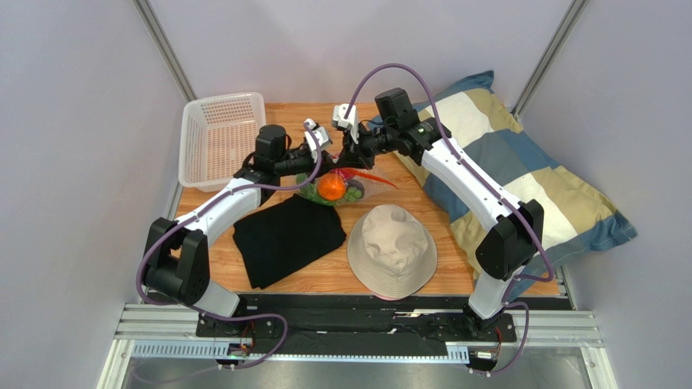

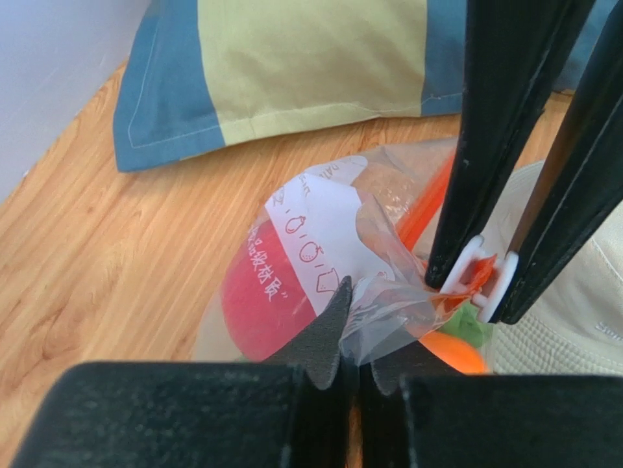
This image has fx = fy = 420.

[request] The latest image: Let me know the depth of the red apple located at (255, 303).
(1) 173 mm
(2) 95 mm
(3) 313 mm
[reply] 1
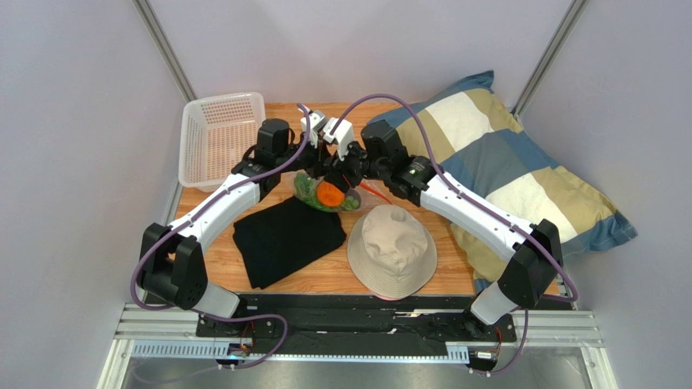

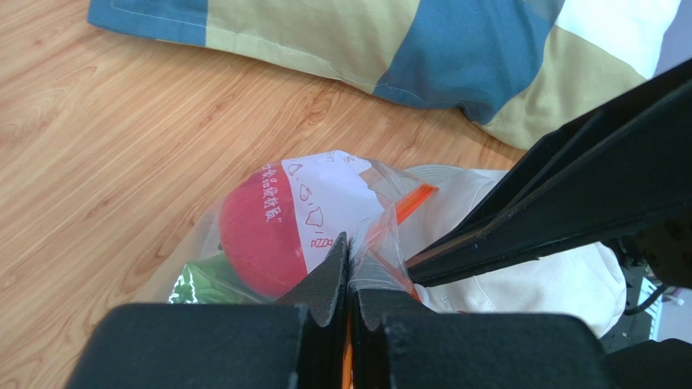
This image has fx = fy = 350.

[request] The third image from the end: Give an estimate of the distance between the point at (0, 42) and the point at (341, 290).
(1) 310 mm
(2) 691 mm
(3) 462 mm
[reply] 3
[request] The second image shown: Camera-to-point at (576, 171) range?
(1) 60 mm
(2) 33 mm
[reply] 1
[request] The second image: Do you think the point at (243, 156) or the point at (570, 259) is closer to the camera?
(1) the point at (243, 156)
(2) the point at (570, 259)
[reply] 2
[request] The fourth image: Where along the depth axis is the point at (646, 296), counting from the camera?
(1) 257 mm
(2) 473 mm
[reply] 2
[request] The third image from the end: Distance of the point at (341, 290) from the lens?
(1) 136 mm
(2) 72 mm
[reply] 1
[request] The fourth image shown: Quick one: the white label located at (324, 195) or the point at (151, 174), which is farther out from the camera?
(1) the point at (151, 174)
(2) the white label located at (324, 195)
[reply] 1
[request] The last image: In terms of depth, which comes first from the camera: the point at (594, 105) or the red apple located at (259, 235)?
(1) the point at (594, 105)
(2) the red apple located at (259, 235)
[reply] 2
